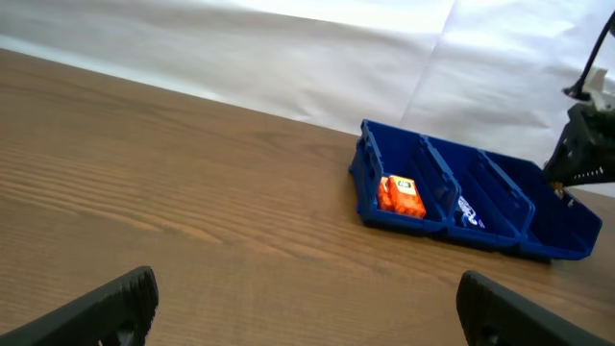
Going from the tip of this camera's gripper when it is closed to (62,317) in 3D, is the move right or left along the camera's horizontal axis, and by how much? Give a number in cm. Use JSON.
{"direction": "left", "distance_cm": 5.2}

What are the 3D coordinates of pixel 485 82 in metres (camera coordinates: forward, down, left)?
(0.545, -0.162, -0.326)

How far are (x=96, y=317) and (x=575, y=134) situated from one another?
18.17 inches

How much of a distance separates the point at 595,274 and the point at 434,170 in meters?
0.275

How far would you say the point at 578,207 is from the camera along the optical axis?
0.407 m

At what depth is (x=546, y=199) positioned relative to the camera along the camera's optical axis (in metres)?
0.449

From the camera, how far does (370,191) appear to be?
14.89 inches

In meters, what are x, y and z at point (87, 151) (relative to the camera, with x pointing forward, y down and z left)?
(0.379, -0.028, 0.261)

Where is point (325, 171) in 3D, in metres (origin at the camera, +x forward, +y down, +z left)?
(0.480, -0.004, -0.038)

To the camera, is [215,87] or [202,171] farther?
[215,87]

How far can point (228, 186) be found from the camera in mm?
390

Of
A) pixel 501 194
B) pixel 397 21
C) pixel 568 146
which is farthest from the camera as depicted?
pixel 397 21

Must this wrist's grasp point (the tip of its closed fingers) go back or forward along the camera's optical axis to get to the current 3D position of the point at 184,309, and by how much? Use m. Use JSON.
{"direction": "forward", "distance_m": 0.151}

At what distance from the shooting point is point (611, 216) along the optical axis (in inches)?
23.77

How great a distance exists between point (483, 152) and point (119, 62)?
0.633m

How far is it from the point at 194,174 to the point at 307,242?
0.167 m

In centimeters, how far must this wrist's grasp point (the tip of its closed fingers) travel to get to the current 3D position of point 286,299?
19.8

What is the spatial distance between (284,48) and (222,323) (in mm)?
437

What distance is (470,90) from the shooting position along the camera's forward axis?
1.813 ft

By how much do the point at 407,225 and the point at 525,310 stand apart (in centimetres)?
32.3

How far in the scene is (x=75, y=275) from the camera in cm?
24.8

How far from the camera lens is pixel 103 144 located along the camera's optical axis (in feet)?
1.304

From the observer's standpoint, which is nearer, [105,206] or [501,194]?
[105,206]

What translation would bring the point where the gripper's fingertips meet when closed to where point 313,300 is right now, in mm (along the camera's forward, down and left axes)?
(188, 80, -12)

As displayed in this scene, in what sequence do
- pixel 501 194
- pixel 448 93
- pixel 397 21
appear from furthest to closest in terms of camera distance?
pixel 448 93, pixel 397 21, pixel 501 194

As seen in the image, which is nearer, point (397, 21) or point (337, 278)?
point (337, 278)

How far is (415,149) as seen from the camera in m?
0.471
